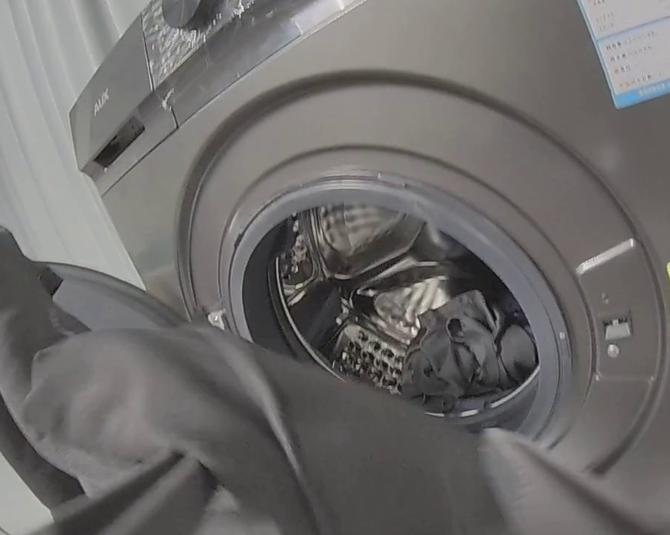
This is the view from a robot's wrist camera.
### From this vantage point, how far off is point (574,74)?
16.6 centimetres

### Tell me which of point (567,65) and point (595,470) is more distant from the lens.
point (595,470)

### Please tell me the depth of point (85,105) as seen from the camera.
38.5 centimetres

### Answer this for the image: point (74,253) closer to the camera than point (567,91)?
no

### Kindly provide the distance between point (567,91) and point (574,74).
1.0 centimetres

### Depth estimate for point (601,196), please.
18.9 centimetres

